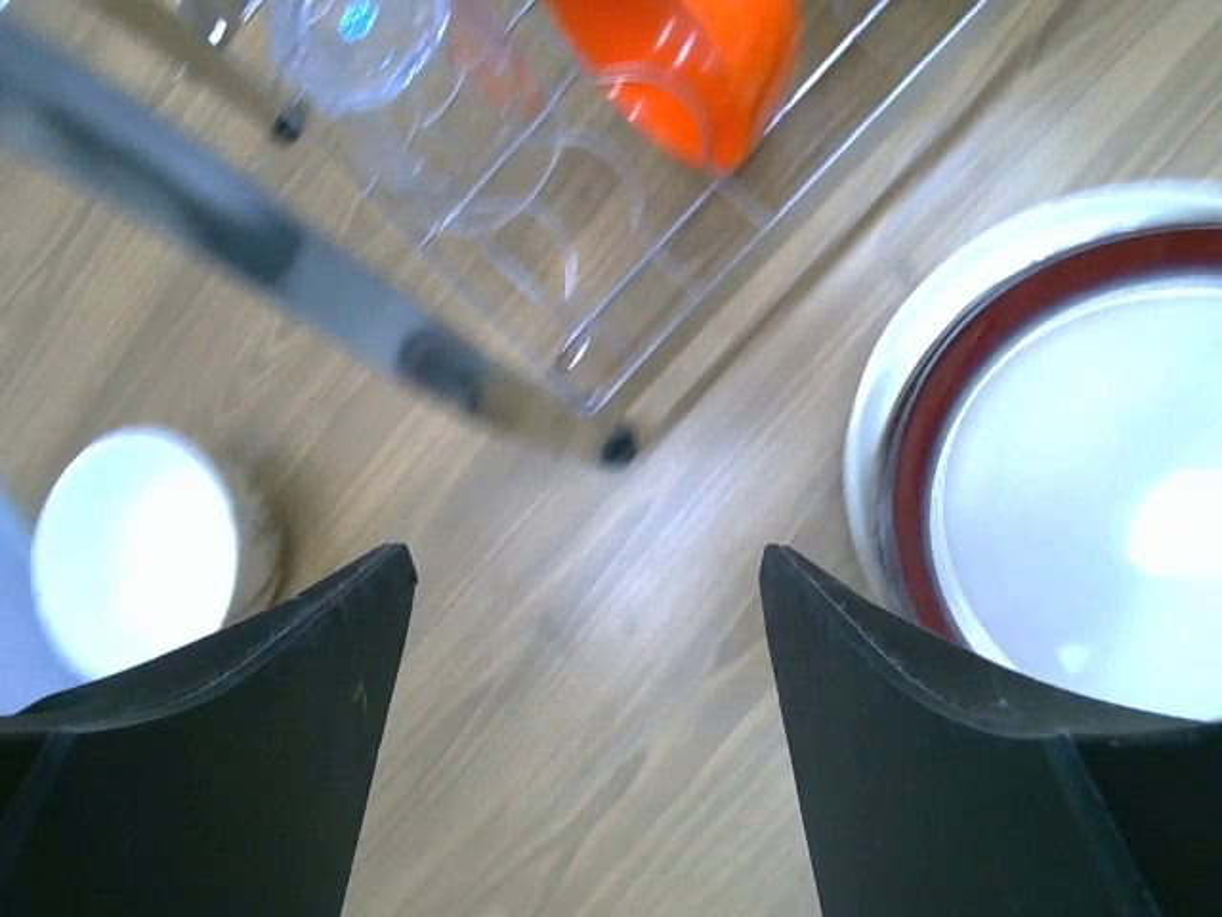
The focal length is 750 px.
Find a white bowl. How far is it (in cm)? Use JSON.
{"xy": [155, 539], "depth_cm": 38.9}
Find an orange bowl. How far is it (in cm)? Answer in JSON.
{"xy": [694, 71], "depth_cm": 28.0}
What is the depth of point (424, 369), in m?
0.200
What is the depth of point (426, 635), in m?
0.371
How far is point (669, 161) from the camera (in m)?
0.352
